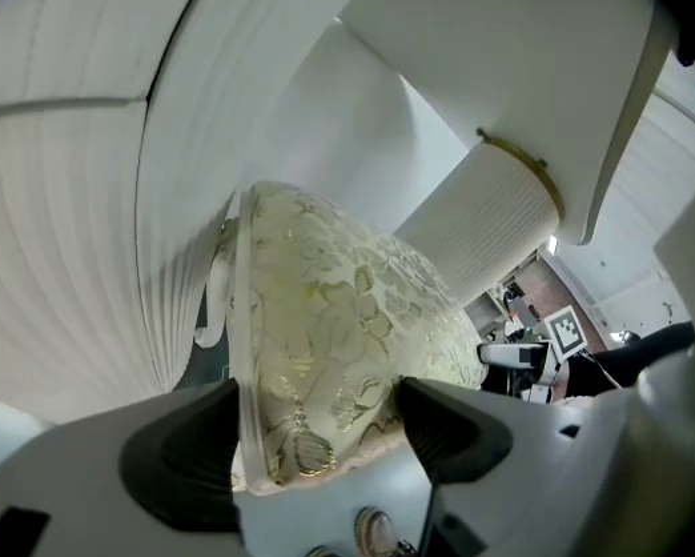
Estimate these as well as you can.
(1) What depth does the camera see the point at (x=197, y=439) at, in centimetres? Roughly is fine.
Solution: 5 centimetres.
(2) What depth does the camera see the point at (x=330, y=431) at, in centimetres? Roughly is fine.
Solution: 9 centimetres.
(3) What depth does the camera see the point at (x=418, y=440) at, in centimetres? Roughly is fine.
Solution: 9 centimetres.
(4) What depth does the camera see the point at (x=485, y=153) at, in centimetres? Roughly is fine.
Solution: 40 centimetres.
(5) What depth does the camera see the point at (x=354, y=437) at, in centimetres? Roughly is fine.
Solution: 9 centimetres.
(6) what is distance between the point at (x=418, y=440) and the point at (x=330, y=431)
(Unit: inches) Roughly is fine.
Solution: About 2 inches apart.
